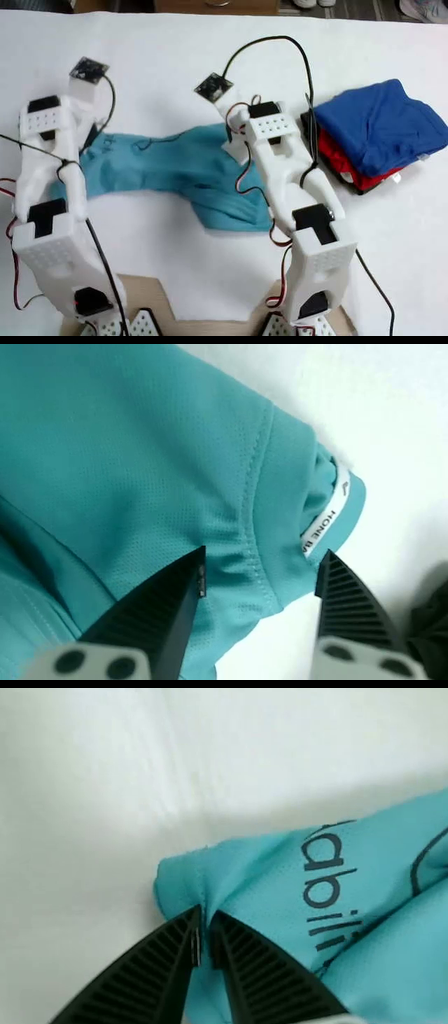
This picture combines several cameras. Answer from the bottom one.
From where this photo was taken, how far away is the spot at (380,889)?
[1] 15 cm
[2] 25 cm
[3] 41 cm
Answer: 1
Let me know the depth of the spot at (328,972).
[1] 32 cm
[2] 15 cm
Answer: 2
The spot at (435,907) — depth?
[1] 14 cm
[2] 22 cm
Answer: 1
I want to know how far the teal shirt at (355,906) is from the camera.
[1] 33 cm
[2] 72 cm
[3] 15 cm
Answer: 3
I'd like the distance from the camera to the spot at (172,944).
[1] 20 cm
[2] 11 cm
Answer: 2
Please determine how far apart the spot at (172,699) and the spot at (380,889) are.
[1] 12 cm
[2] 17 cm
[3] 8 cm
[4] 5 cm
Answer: 1
